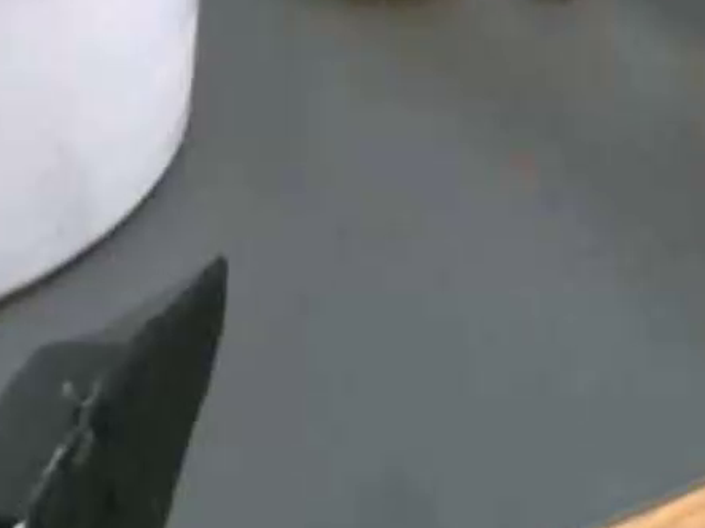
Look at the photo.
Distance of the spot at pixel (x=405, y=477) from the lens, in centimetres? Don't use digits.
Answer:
Nineteen centimetres.
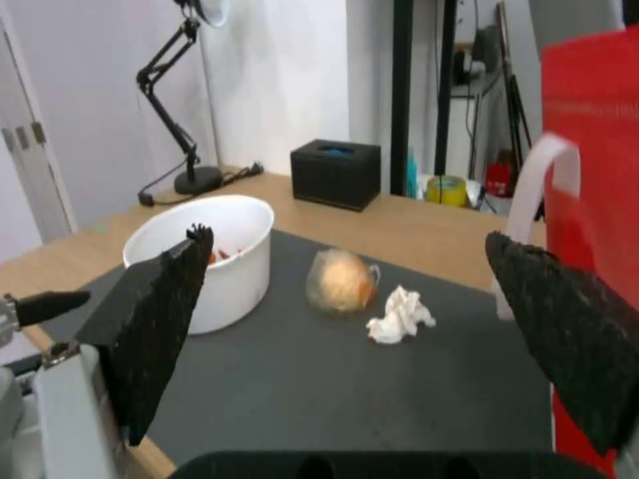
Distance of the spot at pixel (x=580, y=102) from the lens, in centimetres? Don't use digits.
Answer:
Seventeen centimetres.
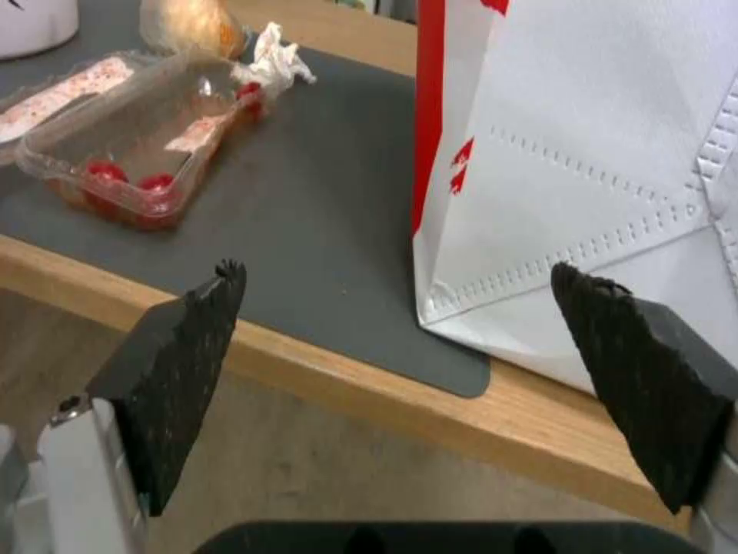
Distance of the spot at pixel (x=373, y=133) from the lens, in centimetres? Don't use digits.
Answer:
Thirty-nine centimetres.
